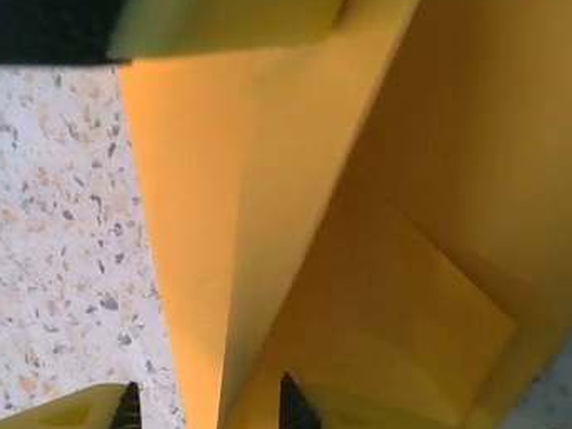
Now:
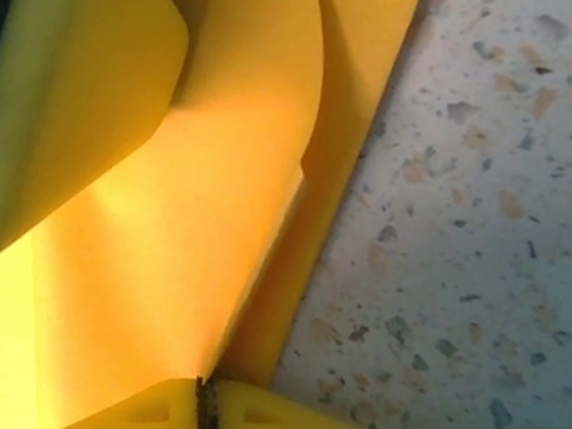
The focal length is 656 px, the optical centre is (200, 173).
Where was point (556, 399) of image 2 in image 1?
out of view
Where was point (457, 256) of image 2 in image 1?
out of view
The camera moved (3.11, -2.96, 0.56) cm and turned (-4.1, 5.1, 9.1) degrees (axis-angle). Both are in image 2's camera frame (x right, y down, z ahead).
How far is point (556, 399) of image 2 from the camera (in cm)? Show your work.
Match in image 1: out of view, so can't triangulate
Depth by eye ≈ 7.4 cm
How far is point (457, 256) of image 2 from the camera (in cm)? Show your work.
Match in image 1: out of view, so can't triangulate
Depth by eye ≈ 7.6 cm
